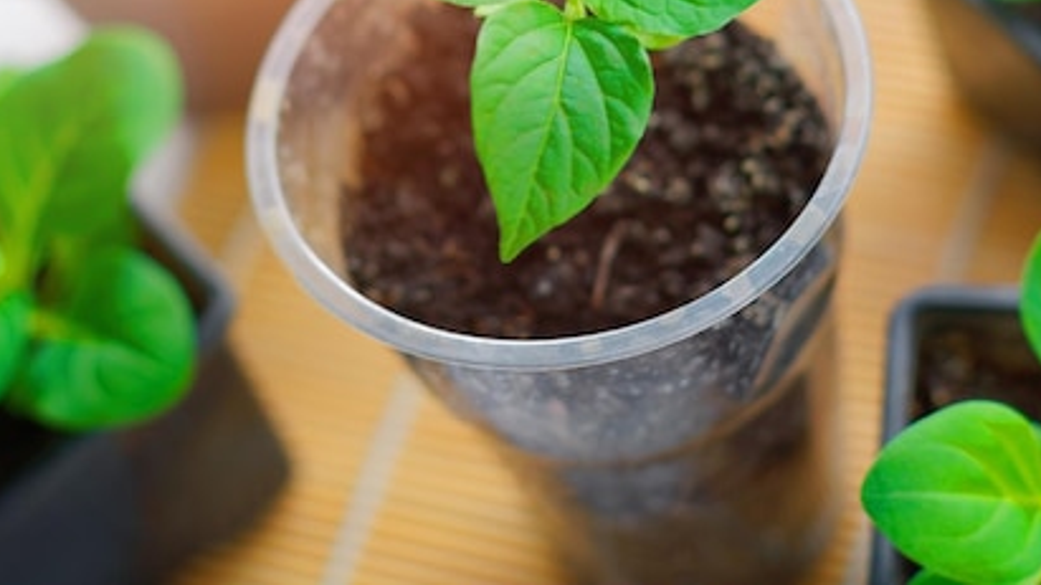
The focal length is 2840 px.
How far is the broad green leaf @ (553, 115) from me, looking through this camera? Answer in a sentence. The broad green leaf @ (553, 115) lies at roughly 31 cm from the camera.
Give your best guess for how wide the broad green leaf @ (553, 115) is. Answer in a sentence. From the image, the width of the broad green leaf @ (553, 115) is estimated at 2 cm.
